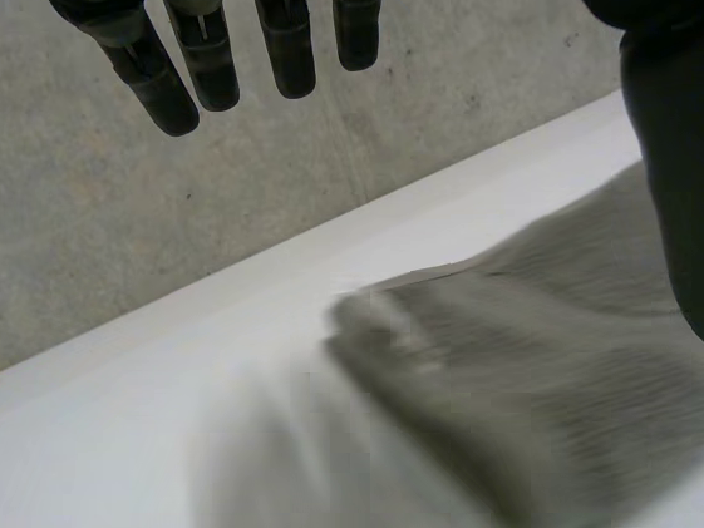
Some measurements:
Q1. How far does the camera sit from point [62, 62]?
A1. 0.529 m

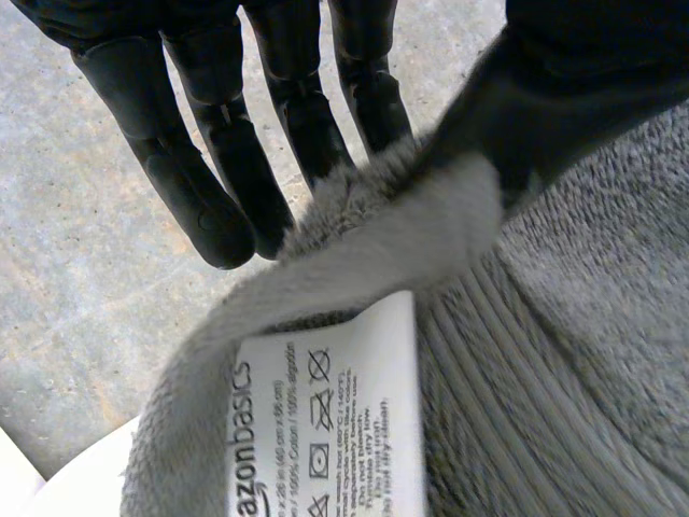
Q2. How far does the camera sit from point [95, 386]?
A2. 0.470 m

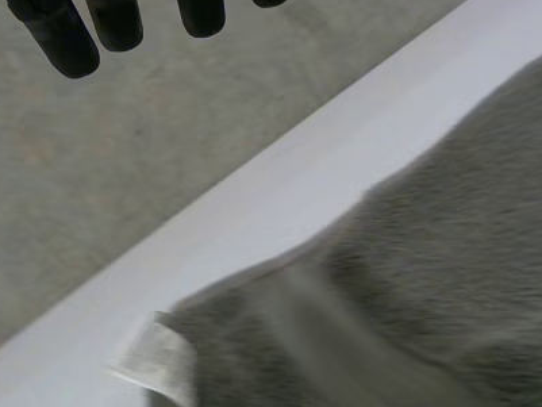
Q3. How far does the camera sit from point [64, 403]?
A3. 0.419 m

